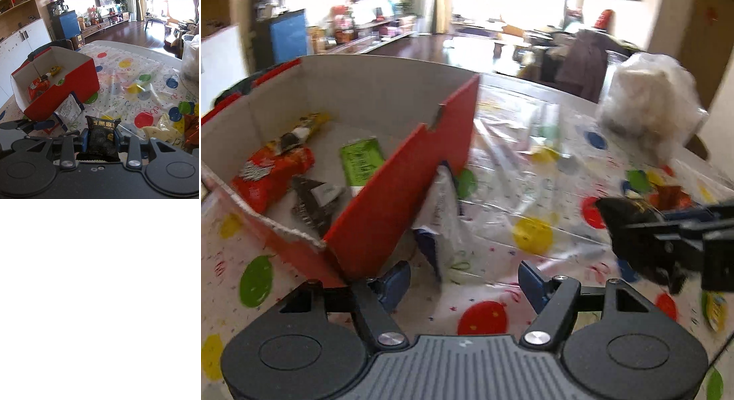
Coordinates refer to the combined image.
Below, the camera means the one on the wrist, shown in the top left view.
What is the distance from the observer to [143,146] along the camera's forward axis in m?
0.084

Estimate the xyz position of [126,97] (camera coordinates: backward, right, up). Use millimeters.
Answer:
(-312, 76, 7)

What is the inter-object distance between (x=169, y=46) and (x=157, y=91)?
2266 millimetres

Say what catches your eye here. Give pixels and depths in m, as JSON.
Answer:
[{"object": "cream packet", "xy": [165, 129], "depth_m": 0.189}, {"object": "black snack packet", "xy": [103, 134], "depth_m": 0.125}, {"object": "balloon-print cloth", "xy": [134, 76], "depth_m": 0.361}, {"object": "red cardboard box", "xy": [79, 85], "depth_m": 0.279}, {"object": "brown foil packet", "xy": [195, 131], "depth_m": 0.159}]

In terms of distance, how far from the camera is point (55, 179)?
1.64 inches

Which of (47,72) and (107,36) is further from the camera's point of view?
(107,36)

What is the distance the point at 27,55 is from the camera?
1507 mm

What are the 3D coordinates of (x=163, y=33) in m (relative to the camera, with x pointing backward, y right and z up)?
(-2.547, 1.837, 1.956)

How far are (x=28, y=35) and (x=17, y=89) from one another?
66.76 inches

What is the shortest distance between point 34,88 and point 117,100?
0.290 meters

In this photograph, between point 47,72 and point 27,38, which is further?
point 27,38

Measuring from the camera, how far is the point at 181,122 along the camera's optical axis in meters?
0.230

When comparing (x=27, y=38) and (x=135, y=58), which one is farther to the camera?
(x=27, y=38)

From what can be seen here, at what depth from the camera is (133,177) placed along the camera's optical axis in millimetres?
44

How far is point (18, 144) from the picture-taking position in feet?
0.386

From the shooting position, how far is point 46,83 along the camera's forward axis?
37.4cm

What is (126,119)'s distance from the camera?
0.267 meters

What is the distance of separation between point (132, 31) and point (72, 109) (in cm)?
334.9
